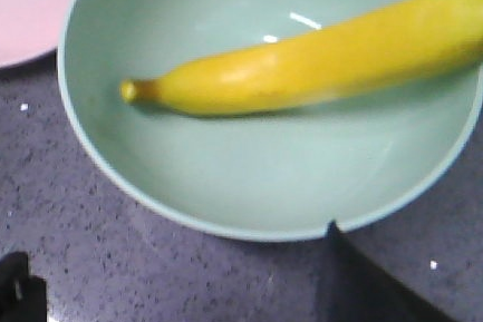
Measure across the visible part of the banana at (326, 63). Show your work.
Actual size ≈ 3.6 cm
Edge pixels: (317, 31), (337, 98)
Size in pixels = √((337 − 317)² + (98 − 31)²) = 70 px
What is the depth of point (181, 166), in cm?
31.5
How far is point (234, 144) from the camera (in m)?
0.33
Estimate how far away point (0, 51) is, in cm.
37.1
